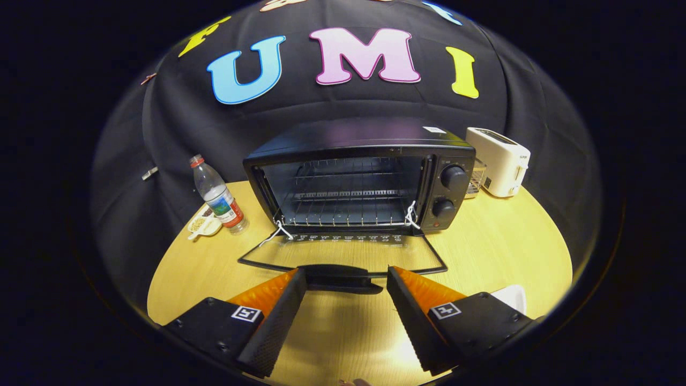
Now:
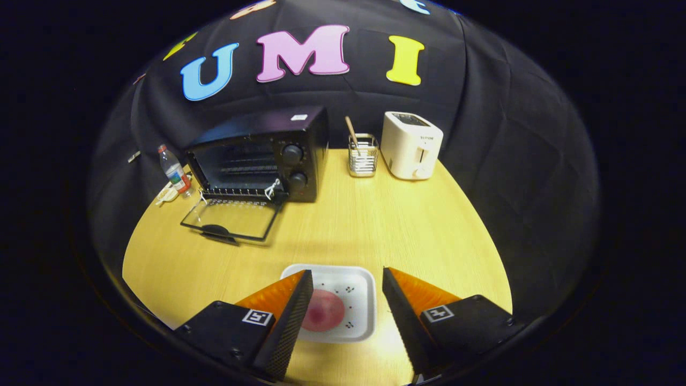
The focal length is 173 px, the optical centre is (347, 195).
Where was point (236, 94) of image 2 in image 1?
[287, 98]
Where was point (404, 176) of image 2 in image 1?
[501, 194]
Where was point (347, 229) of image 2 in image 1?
[484, 255]
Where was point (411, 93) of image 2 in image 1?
[472, 106]
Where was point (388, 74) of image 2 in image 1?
[453, 86]
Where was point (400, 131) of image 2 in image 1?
[504, 150]
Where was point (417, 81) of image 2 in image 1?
[476, 94]
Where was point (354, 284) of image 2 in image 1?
[506, 301]
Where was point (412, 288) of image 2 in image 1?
on the gripper
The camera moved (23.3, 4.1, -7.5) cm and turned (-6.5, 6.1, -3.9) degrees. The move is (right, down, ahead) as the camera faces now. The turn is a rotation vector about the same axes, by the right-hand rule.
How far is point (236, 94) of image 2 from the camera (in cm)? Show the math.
Match in image 1: (287, 98)
Lens distortion: too large to triangulate
Depth by eye ≈ 46.1 cm
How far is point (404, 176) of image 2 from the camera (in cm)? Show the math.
Match in image 1: (501, 194)
Lens distortion: too large to triangulate
Depth by eye ≈ 45.8 cm
